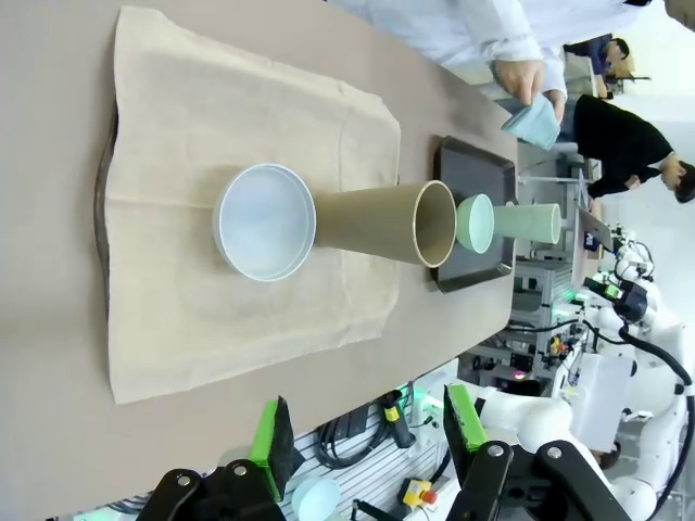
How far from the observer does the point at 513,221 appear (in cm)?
73.9

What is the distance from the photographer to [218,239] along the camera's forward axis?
1.162 ft

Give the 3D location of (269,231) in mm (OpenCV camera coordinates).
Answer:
(-76, -39, 413)

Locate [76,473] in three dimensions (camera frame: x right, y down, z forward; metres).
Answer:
(-0.268, 0.207, 0.295)

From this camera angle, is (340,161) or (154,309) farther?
(340,161)

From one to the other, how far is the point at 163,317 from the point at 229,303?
8.2cm

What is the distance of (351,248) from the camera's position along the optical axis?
17.15 inches

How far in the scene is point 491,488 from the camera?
0.08m

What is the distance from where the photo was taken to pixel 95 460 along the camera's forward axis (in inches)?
12.34

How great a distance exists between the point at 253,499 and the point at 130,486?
15.24 inches

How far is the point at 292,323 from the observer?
0.48 metres

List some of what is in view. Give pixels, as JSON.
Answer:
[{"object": "yellow stop button", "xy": [418, 494]}]

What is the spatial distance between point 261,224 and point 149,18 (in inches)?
9.80

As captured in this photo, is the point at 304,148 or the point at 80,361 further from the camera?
the point at 304,148

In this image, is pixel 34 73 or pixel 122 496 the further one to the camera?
pixel 122 496

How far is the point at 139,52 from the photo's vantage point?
0.936 feet

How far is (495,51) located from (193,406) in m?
0.68

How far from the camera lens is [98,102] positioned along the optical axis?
282 millimetres
